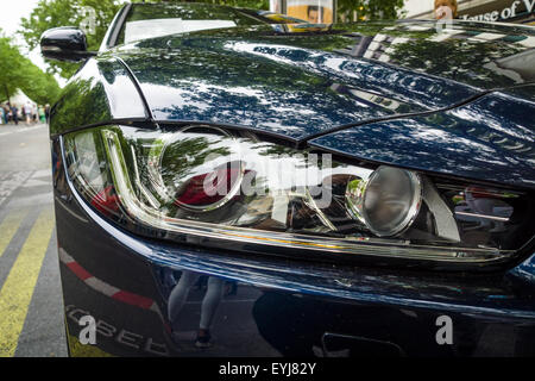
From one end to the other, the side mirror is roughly 0.23 meters.
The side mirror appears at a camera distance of 2.51 meters.
